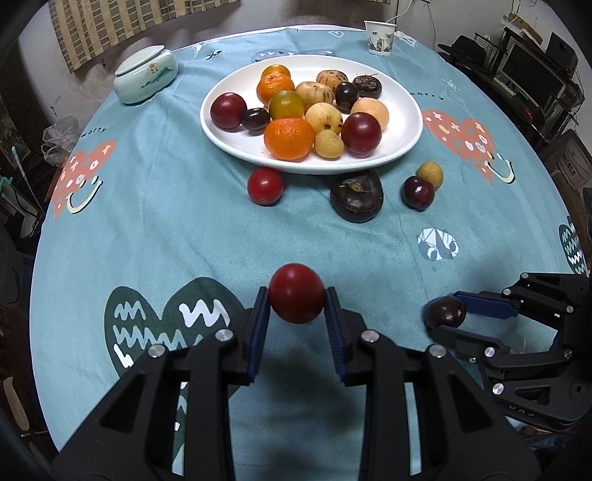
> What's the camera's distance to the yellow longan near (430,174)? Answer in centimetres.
18.6
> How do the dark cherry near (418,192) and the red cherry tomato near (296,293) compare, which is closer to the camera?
red cherry tomato
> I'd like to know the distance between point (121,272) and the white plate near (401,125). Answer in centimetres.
33.1
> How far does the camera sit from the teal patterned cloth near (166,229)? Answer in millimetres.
178
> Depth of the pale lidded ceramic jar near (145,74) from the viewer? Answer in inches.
9.9
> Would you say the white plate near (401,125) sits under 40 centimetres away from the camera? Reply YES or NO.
YES.
